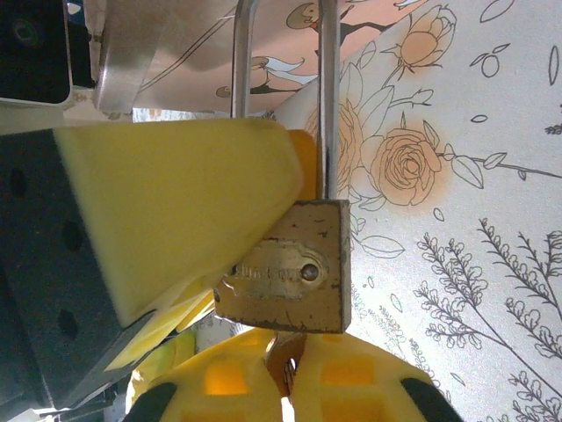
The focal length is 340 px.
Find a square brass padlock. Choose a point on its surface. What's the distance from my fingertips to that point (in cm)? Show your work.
Where the fingertips would meet: pixel (287, 341), depth ~ 9.3 cm
Square brass padlock: pixel (288, 264), depth ~ 5.8 cm
Ahead = object depth - fingertip depth = 5.8 - 9.3 = -3.5 cm
Right of the fingertips ~ 0.0 cm
Down from the fingertips ~ -2.7 cm
Distance = sqrt(ahead**2 + right**2 + down**2) = sqrt((-3.5)**2 + 0.0**2 + (-2.7)**2) = 4.4 cm
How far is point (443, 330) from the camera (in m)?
0.11
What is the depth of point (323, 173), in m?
0.06
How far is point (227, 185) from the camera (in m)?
0.05
